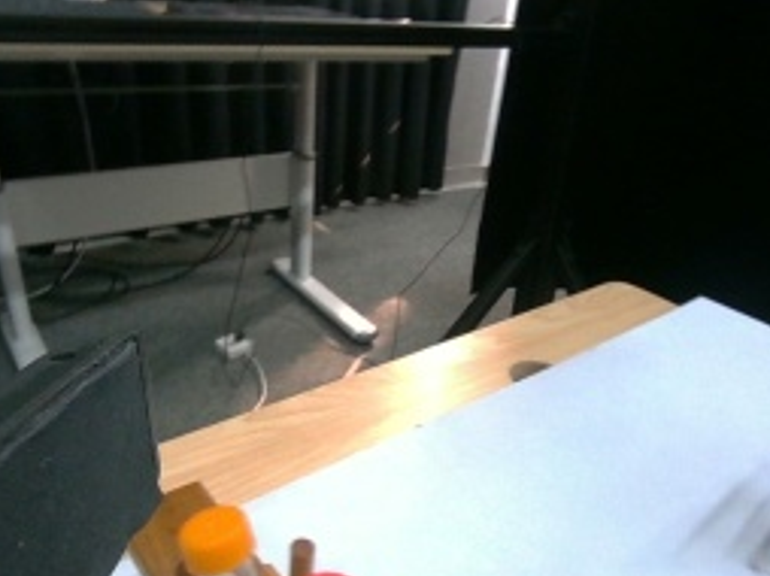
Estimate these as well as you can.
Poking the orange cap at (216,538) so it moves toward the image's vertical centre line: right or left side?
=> left
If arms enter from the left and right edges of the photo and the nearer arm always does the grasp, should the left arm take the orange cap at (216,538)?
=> yes
